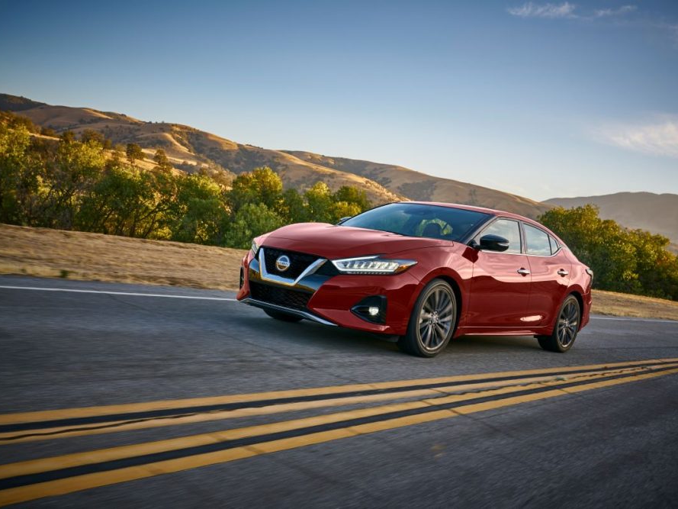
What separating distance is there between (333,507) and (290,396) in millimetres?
1611

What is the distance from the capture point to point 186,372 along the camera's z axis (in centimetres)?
448

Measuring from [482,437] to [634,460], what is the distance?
3.36 feet

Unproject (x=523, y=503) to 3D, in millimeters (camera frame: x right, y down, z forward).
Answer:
(897, 1208, 3032)

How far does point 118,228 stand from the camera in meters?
56.9

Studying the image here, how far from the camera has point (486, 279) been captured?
711 cm

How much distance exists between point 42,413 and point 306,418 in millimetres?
1442

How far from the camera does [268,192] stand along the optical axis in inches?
3106

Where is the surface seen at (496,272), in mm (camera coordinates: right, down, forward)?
(1840, 214, 7283)

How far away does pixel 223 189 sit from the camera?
71985mm

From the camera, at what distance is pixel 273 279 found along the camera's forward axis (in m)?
6.30

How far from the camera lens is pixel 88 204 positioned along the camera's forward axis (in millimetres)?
52708

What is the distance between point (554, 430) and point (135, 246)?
11414mm

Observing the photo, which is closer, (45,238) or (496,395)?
(496,395)

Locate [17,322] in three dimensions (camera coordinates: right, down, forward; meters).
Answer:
(-2.73, 0.58, 5.39)

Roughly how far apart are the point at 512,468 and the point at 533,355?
504 centimetres

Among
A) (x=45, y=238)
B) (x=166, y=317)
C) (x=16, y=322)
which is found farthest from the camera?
(x=45, y=238)

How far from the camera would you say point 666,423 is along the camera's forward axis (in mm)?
5471

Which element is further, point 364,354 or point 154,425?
point 364,354

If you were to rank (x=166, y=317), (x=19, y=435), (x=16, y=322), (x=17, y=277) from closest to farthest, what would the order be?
1. (x=19, y=435)
2. (x=16, y=322)
3. (x=166, y=317)
4. (x=17, y=277)

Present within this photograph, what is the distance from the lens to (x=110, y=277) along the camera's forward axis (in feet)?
31.5

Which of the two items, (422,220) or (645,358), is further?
(645,358)

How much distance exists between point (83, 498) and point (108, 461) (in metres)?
0.37
